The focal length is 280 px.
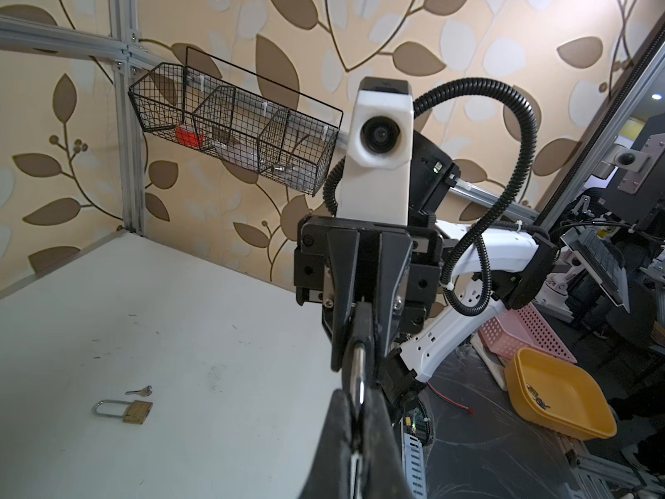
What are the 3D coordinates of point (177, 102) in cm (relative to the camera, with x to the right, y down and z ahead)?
(-35.3, -31.6, 67.7)

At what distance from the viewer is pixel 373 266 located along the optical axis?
169 mm

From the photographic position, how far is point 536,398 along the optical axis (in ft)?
2.22

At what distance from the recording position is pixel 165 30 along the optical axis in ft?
2.10

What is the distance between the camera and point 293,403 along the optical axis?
0.54 metres

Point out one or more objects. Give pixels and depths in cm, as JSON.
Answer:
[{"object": "brass padlock", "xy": [137, 410], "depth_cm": 47.0}]

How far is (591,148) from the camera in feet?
1.76

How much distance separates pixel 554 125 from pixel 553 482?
710 millimetres

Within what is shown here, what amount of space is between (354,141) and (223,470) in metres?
0.50

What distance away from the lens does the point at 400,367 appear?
0.50 metres

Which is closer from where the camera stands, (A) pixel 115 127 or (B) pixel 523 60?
(B) pixel 523 60

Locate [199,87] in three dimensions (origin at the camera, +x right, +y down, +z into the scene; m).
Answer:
(-0.291, -0.337, 0.649)

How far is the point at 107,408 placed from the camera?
1.540 ft

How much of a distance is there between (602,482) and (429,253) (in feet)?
2.67

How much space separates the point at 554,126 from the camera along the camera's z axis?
0.56m

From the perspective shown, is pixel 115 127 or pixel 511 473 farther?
pixel 115 127

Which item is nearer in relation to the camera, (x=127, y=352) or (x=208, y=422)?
(x=208, y=422)

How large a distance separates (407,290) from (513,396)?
0.70m
